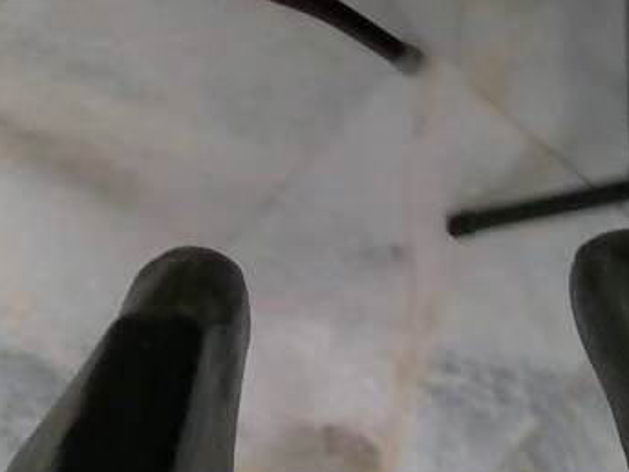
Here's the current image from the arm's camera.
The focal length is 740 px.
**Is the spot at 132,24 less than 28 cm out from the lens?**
No

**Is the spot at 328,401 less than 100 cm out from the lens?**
Yes

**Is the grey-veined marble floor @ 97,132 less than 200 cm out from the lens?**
Yes

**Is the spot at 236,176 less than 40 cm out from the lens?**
No

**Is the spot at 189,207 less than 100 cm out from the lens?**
Yes

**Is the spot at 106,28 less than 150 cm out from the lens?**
Yes

